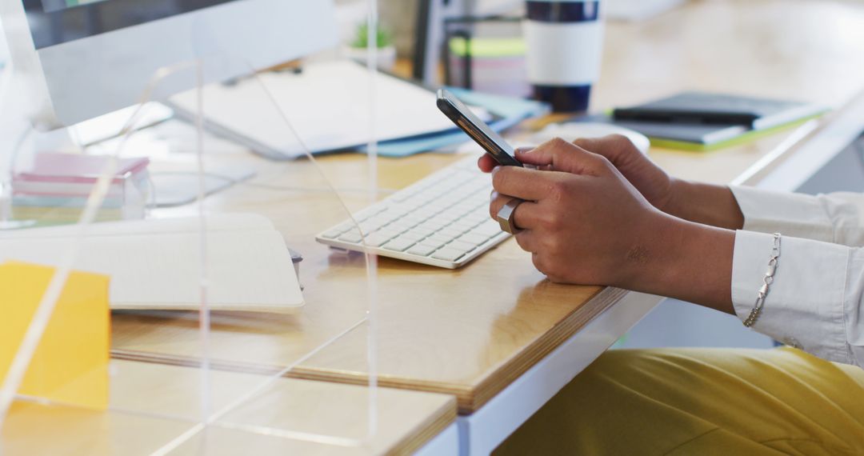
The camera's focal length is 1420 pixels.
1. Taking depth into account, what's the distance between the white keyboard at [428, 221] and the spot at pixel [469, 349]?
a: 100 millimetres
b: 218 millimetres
b
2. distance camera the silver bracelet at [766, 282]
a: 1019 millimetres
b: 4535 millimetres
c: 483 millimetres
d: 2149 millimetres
a
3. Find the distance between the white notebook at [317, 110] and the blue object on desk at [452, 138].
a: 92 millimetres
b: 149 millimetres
b
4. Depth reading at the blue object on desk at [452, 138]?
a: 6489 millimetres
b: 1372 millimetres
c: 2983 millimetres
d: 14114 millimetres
b
